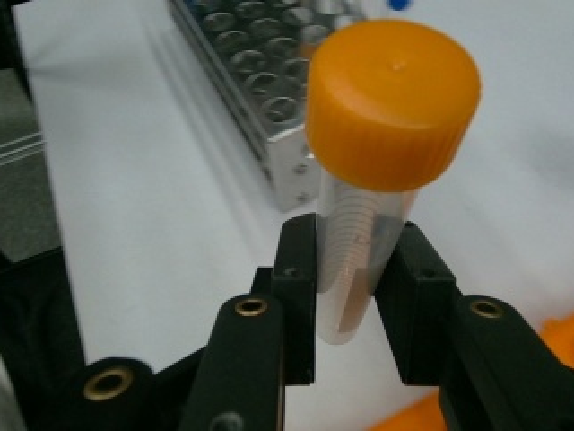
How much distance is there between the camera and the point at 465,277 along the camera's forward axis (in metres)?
0.235

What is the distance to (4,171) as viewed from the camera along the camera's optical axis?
119.1 centimetres

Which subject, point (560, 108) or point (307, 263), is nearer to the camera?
point (307, 263)

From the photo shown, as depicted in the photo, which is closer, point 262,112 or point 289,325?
point 289,325

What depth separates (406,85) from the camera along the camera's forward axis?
0.044 metres

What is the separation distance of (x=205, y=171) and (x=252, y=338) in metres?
0.245

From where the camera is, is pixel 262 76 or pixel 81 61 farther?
pixel 81 61

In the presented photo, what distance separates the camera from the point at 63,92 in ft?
1.142

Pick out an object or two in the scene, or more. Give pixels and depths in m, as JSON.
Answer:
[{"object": "orange screw cap", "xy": [393, 106], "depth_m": 0.042}]

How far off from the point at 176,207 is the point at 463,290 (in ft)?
0.651

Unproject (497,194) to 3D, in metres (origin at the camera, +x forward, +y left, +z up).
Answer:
(0.262, -0.146, 0.014)

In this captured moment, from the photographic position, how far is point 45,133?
0.326m

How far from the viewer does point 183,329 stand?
0.780ft

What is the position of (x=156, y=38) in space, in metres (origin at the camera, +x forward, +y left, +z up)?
(0.375, 0.123, 0.168)

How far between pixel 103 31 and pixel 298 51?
249 mm

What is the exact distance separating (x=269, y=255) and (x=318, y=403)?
0.303ft

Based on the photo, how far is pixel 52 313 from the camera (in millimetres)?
363

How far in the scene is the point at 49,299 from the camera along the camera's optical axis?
14.60 inches
